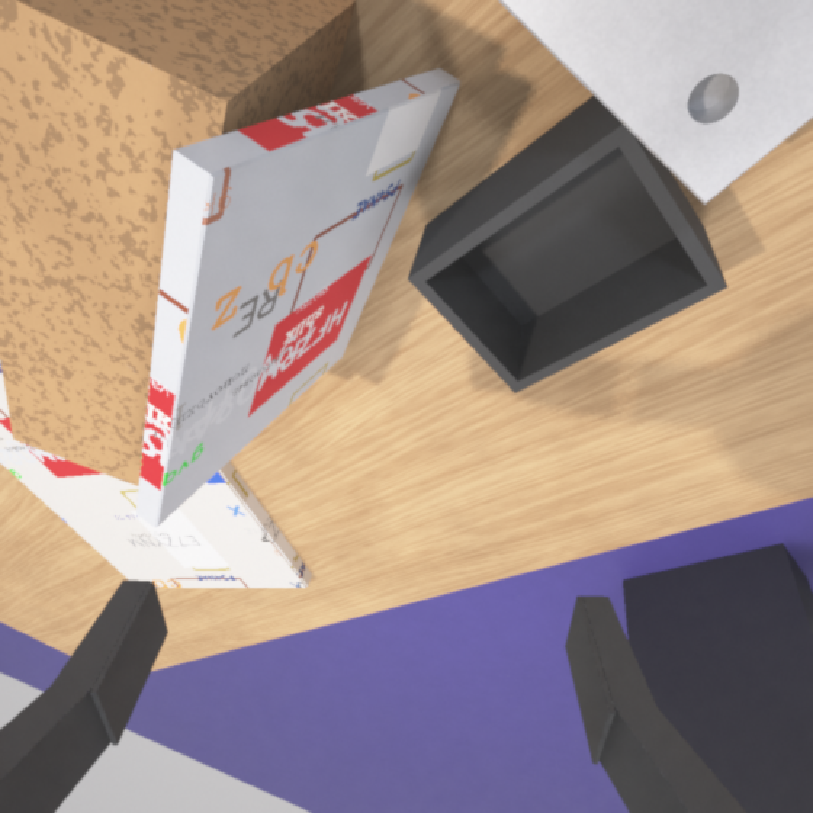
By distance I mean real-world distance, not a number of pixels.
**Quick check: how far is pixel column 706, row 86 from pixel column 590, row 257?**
86 millimetres

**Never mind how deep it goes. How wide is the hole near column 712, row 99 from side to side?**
8 millimetres

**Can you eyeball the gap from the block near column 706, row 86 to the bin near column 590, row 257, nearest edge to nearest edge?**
4 millimetres

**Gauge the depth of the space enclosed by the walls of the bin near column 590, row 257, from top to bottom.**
32 millimetres

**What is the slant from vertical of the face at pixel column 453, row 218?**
0 deg

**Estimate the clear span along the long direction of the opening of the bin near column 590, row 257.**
63 millimetres

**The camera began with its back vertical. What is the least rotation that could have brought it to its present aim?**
45 deg

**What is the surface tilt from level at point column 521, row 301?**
0 deg

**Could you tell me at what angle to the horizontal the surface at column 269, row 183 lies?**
73 deg

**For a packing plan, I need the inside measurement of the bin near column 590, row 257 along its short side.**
47 millimetres

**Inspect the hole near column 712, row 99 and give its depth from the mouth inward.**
8 millimetres

